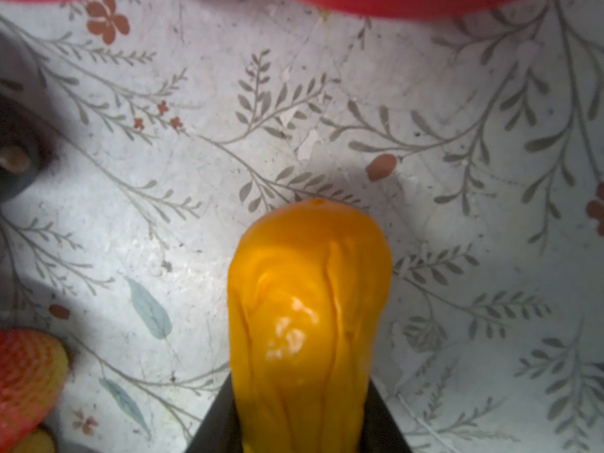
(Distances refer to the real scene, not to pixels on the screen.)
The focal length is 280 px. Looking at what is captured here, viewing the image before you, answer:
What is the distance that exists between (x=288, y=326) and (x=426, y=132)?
74mm

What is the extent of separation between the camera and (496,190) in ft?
0.317

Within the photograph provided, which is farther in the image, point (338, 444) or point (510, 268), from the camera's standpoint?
point (510, 268)

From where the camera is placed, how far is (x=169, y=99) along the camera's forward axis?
0.096m

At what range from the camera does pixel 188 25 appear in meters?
0.092

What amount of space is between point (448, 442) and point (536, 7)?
5.72 inches

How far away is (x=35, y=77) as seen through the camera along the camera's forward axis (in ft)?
0.315

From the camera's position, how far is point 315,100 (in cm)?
9.4

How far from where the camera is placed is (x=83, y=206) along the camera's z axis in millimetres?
103

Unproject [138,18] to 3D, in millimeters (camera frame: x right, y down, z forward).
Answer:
(-54, -64, 92)

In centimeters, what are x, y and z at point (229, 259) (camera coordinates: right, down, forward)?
(-2.7, 1.1, 10.4)

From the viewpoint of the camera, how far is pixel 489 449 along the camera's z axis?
11.2 centimetres

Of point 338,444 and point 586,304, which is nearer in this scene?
point 338,444

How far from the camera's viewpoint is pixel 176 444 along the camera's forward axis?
0.117m

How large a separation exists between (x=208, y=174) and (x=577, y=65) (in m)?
0.125

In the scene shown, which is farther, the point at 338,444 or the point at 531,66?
the point at 531,66

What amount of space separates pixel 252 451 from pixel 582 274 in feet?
0.393

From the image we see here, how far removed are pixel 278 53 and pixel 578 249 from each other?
4.72 inches

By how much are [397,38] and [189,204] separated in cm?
8.7

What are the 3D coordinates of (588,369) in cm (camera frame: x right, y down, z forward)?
(10.5, 4.9, 10.6)

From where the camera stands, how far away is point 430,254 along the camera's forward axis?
10.1cm
